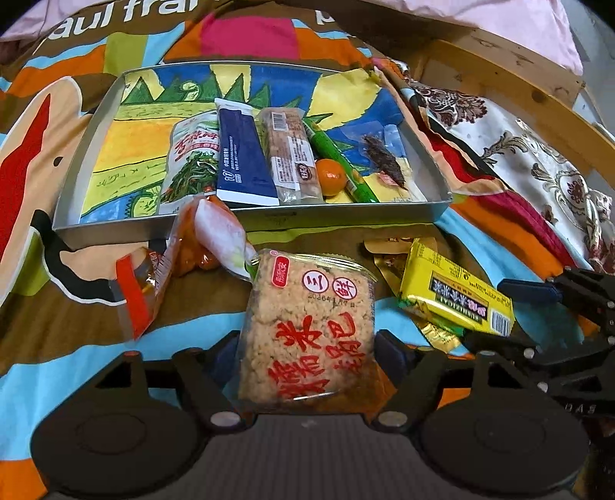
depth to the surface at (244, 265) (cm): 16
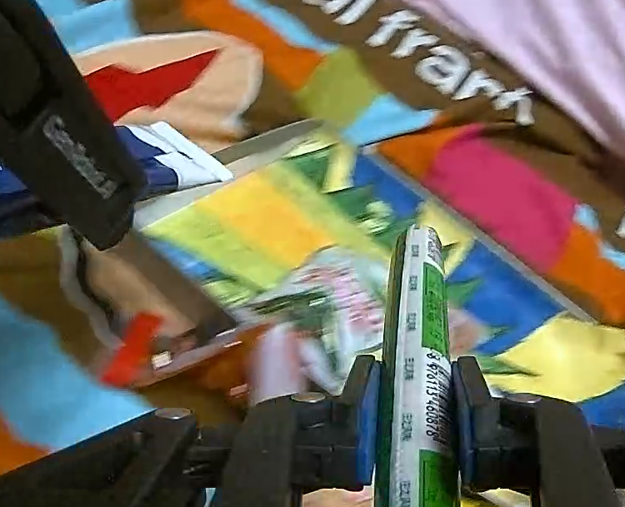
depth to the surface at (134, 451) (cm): 8
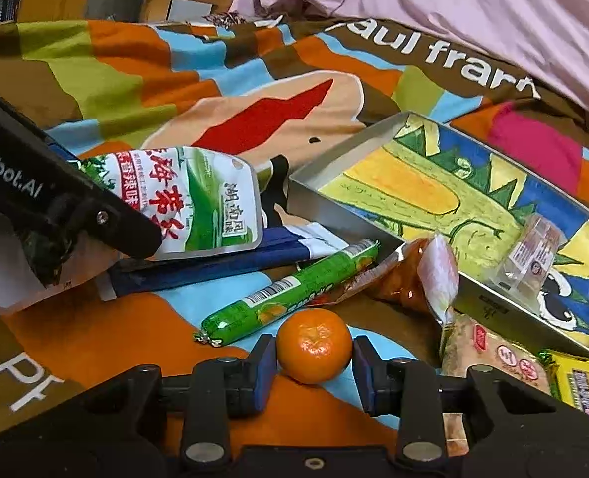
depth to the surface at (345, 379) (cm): 17
